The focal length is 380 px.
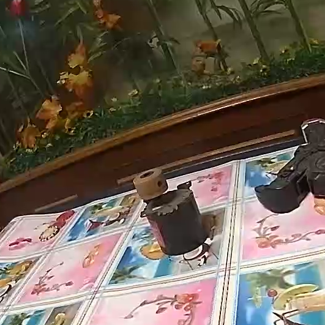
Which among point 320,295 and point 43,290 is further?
point 43,290

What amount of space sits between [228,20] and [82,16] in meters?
0.514

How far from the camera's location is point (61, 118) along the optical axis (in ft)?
4.766

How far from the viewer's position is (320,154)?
44.2cm

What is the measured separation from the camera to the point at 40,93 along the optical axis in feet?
4.782

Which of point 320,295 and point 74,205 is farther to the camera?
point 74,205

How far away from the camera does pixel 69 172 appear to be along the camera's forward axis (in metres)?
1.449

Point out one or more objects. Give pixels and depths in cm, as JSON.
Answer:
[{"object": "wooden spool", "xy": [151, 184], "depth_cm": 40.0}]

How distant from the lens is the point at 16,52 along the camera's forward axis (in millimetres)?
1415

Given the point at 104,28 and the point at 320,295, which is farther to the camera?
the point at 104,28

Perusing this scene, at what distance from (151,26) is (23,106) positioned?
617mm

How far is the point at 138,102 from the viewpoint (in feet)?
4.647

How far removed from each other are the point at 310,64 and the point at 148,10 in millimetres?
582

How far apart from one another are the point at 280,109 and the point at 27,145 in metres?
1.015

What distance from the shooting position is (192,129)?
4.245ft

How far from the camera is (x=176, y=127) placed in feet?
4.274

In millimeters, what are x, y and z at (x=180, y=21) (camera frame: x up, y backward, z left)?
(516, -1289, -60)

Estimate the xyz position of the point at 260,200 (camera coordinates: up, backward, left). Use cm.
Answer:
(-4.3, -43.4, -11.6)
